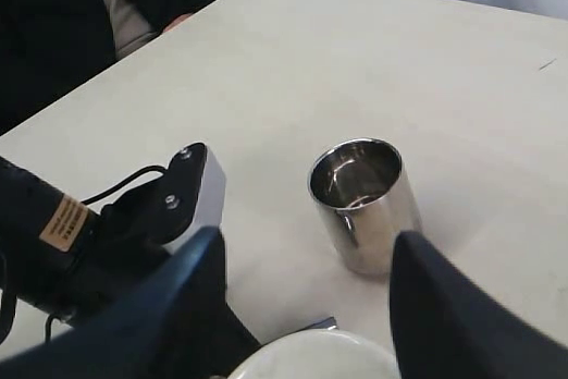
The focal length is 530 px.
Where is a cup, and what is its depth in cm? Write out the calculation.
Position in the image: (359, 188)
Endpoints: (325, 226), (409, 187)
Size in the image = sqrt((409 - 325)^2 + (226 - 187)^2) = 93 px
Actual size: about 6.2 cm
Depth = focal length * actual size / size in the image = 530 * 6.2 / 93 = 35.3 cm
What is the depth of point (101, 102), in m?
0.754
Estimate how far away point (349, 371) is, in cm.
30.5
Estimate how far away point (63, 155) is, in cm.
67.8
